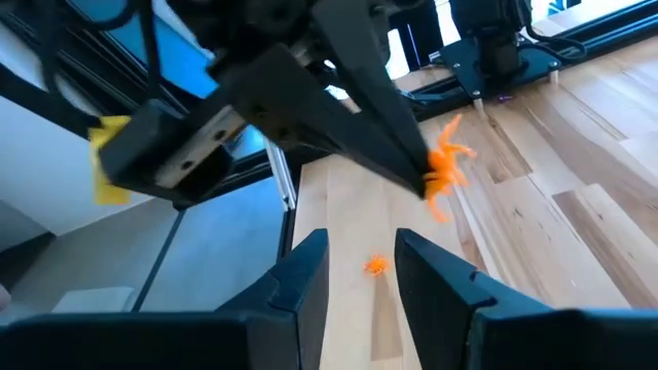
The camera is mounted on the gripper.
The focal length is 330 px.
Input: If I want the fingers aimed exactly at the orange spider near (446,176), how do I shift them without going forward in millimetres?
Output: 28 mm right, then 18 mm up
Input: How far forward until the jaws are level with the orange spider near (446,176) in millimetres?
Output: approx. 15 mm
